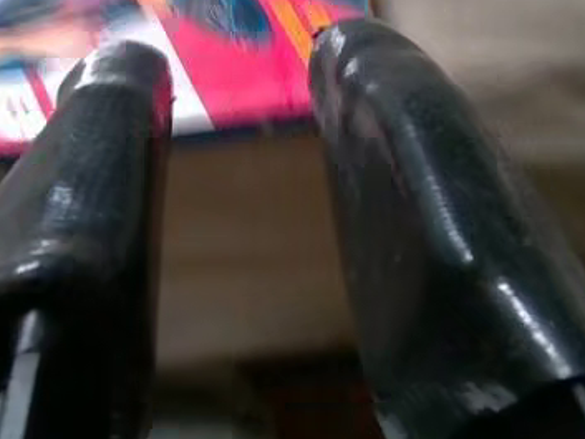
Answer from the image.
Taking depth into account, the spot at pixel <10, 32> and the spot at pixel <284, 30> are 9 cm apart.
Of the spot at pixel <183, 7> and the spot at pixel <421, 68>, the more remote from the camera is the spot at pixel <183, 7>.
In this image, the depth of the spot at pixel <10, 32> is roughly 20 cm.
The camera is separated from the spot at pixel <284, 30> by 20 cm.
